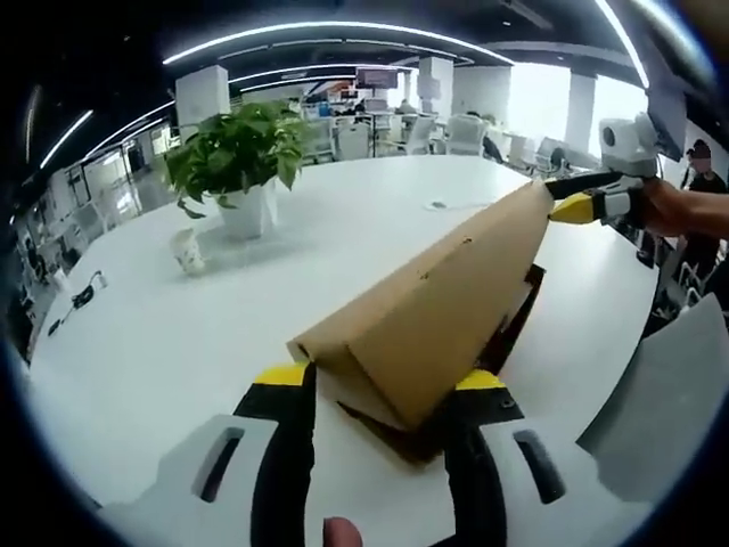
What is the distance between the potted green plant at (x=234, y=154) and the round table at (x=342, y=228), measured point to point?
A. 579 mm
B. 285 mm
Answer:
B.
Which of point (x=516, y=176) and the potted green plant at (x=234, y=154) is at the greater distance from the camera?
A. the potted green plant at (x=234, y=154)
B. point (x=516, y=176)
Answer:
B.
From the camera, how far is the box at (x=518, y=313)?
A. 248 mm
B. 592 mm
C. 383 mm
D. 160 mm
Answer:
A.
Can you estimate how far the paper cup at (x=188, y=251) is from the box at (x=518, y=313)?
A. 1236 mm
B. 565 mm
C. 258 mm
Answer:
B.
